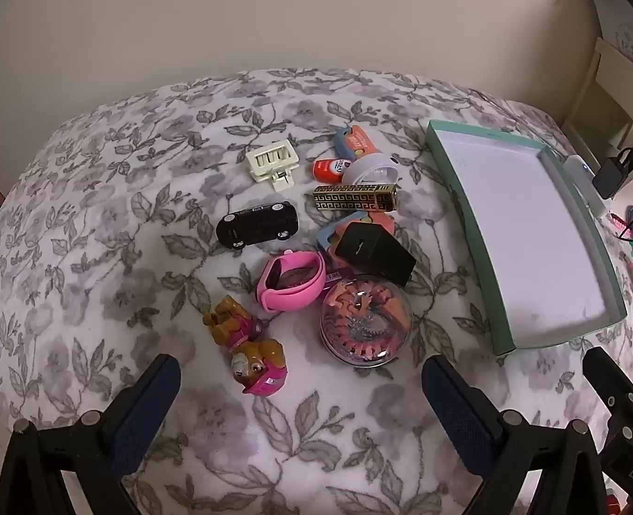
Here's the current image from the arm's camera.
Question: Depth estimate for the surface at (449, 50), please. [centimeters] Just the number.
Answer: 40.8

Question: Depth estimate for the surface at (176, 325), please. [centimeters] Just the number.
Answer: 22.3

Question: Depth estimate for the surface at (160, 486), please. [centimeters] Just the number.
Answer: 14.9

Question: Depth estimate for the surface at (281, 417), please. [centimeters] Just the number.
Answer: 18.7

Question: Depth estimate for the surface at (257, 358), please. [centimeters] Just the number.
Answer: 17.9

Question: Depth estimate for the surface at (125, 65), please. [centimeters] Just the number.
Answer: 42.9

